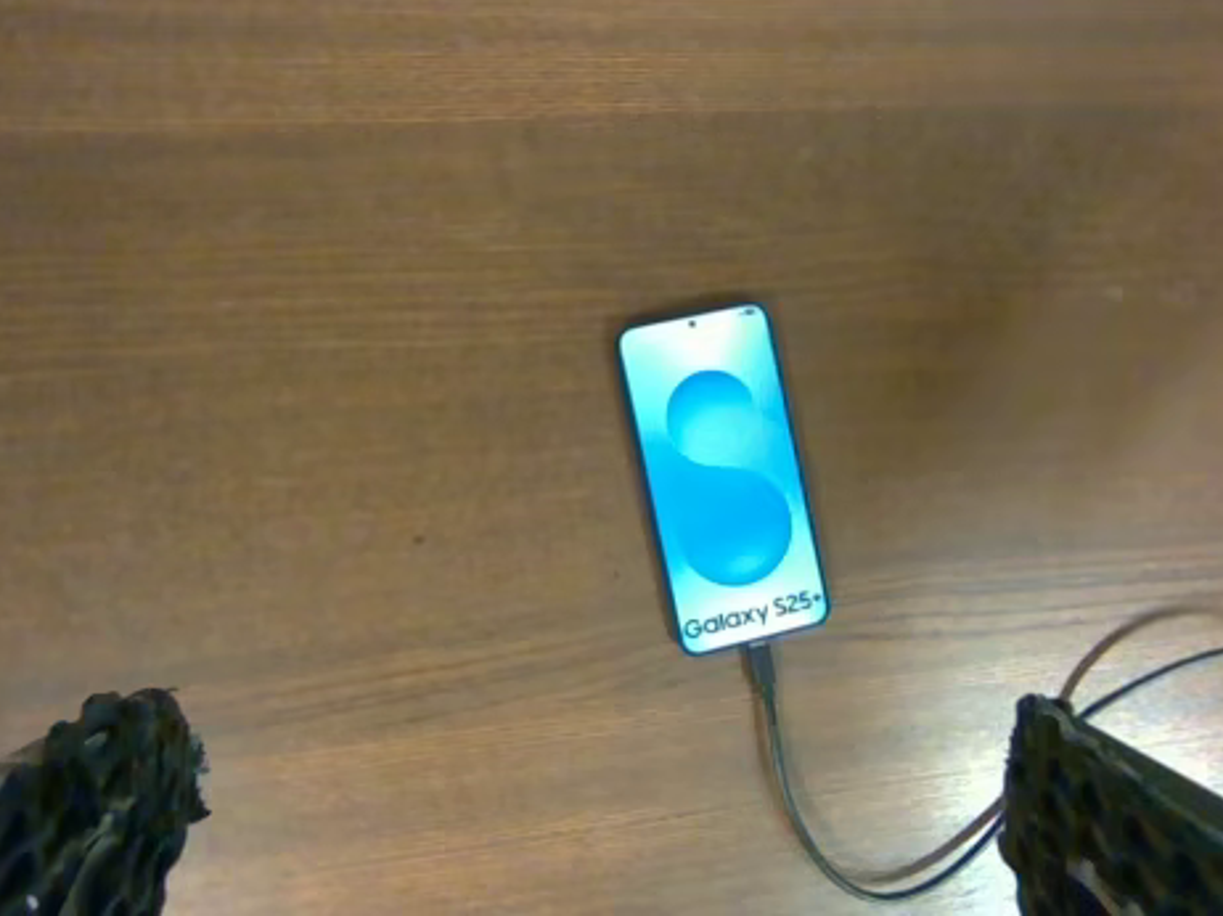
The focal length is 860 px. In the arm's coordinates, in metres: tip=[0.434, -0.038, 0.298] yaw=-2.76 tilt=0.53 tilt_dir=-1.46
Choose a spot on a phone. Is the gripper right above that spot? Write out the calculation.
Phone: at (700, 361)
Going straight down, the gripper lands at: (512, 547)
Gap right in the image ≈ 0.086 m
Gap up in the image ≈ 0.087 m
Image right, in the arm's axes = (cos(yaw), sin(yaw)) = (cos(-2.76), sin(-2.76)) = (-0.928, -0.372)
Image up, in the arm's axes = (-sin(yaw), cos(yaw)) = (0.372, -0.928)
Move = gap right × image right + gap up × image up = 0.086 × (-0.928, -0.372) + 0.087 × (0.372, -0.928) = (-0.047, -0.113) m
New position = tip + move = (0.434, -0.038) + (-0.047, -0.113) = (0.387, -0.151) m
Distance to move = √((-0.047)² + (-0.113)²) = 0.122 m
Lined up (within 0.02 m)? 0.122 ≥ 0.02, so no
